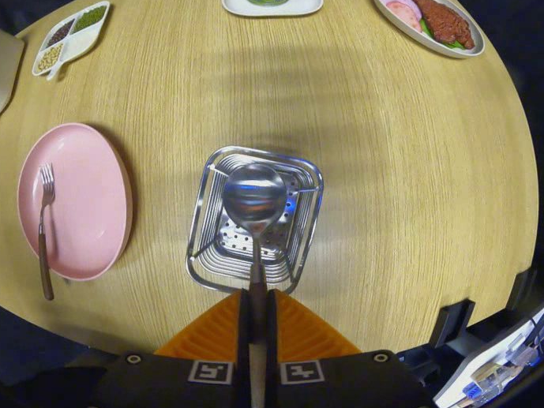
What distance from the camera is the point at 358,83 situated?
0.253 m

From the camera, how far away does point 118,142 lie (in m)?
0.254

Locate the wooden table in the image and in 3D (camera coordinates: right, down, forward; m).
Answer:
(380, 171), at (0.114, -0.037, 0.253)

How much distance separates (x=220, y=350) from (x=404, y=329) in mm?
275

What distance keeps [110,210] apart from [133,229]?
0.121 ft

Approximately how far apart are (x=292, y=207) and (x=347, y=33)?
0.265 m

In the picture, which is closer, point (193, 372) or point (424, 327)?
point (193, 372)

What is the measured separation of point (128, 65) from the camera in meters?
0.253

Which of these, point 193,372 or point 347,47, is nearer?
point 193,372

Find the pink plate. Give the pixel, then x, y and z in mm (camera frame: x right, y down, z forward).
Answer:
(84, 199), at (-224, -3, 251)

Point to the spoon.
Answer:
(254, 199)

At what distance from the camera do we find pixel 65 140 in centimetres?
24.0

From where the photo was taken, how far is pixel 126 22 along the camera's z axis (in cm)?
25.4

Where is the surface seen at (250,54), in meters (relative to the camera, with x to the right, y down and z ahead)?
(-0.023, -0.200, 0.253)

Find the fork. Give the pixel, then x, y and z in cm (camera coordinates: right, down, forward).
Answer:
(44, 226), at (-30.5, 4.2, 24.8)

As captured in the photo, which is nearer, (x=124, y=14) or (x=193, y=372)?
(x=193, y=372)

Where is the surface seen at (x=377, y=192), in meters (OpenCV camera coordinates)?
(0.109, -0.013, 0.253)

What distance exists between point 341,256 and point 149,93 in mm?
300

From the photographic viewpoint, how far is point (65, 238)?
251 millimetres

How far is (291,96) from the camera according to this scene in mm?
253

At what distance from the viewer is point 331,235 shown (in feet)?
0.832
